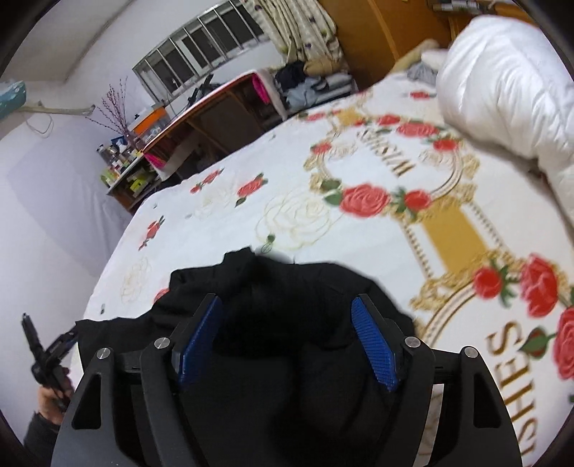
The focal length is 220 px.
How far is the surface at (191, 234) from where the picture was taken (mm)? 609
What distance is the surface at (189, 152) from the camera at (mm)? 1408
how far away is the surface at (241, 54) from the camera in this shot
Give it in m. 1.188
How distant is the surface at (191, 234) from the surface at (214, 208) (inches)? 4.2
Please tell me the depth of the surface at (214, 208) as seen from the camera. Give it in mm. 647
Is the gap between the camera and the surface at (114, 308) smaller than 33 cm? no
